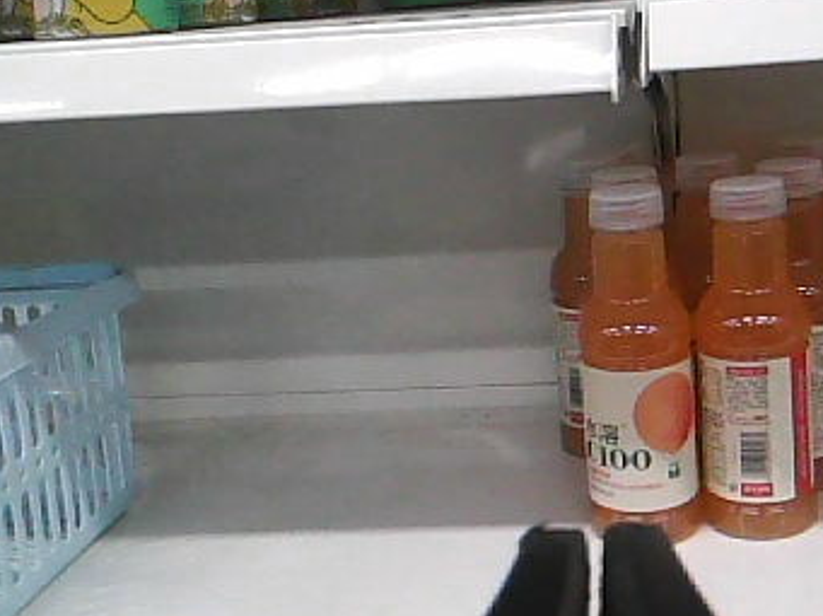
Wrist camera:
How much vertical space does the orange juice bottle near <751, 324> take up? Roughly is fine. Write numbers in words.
Nineteen centimetres.
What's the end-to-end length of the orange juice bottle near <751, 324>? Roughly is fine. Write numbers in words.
Nineteen centimetres.
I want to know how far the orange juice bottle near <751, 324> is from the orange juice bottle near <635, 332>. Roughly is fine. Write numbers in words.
Six centimetres.
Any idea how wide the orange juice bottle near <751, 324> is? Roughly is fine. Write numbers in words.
Six centimetres.
